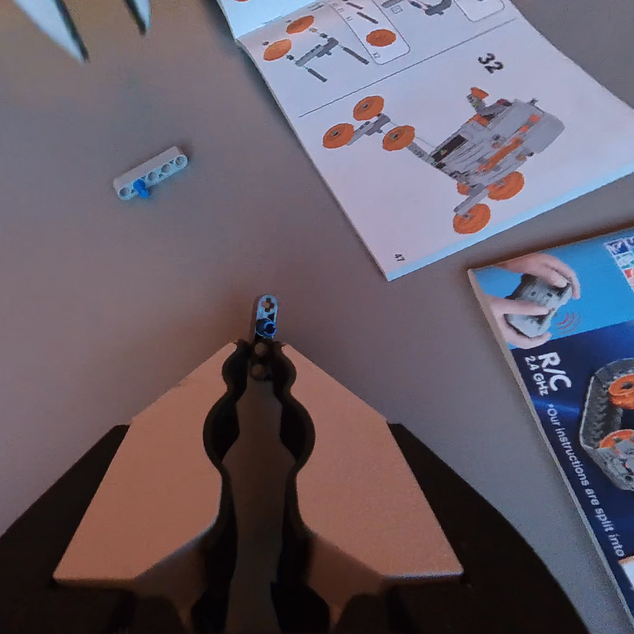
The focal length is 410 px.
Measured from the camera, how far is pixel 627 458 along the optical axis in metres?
0.136

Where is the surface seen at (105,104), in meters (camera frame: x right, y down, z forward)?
(-0.127, -0.121, 0.248)

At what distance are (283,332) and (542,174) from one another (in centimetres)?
12.5

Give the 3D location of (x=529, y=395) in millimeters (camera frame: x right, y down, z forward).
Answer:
(70, 28, 147)

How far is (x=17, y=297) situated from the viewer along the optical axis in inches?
7.34

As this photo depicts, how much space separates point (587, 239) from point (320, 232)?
100mm

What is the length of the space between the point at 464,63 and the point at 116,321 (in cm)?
20.7

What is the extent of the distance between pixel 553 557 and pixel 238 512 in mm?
99

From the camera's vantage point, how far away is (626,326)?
156 millimetres

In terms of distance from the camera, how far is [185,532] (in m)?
0.063

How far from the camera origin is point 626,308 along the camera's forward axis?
0.520ft

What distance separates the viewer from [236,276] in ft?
0.601

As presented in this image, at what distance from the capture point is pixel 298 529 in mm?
67

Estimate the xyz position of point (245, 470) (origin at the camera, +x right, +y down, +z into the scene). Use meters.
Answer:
(-0.027, 0.057, 0.141)

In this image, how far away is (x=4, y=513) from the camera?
13.6 cm

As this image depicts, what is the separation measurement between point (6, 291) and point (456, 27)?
0.259 metres

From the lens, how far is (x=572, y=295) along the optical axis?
16.2cm
